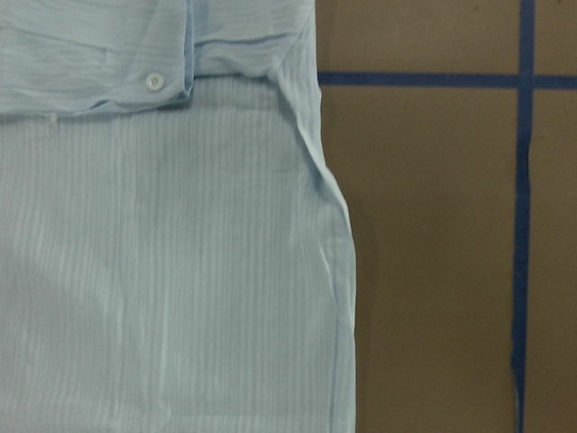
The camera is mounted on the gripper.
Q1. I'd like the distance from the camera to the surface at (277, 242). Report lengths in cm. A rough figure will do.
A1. 29 centimeters.

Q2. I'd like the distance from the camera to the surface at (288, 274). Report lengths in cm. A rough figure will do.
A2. 29 centimeters.

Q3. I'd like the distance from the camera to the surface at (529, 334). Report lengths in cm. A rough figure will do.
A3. 27 centimeters.

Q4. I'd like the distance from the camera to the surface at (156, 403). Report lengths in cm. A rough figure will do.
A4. 29 centimeters.

